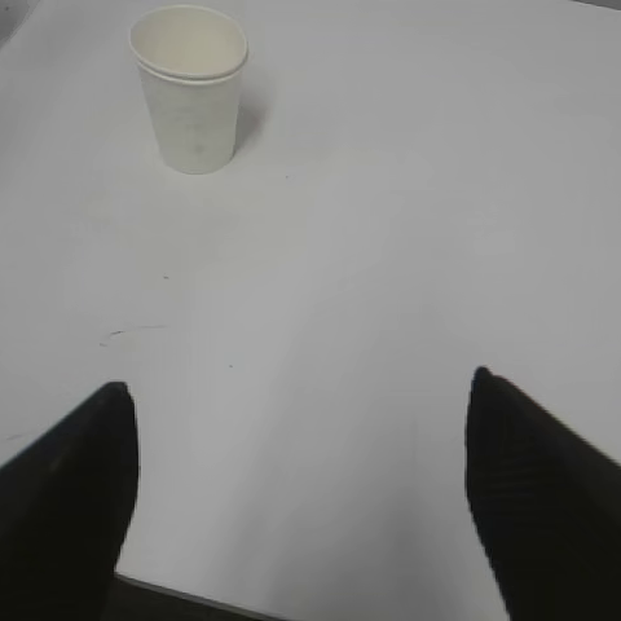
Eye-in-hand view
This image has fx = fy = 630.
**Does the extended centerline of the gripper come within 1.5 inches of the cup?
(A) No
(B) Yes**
A

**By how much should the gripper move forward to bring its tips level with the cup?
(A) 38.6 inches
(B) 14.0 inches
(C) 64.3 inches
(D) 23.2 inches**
B

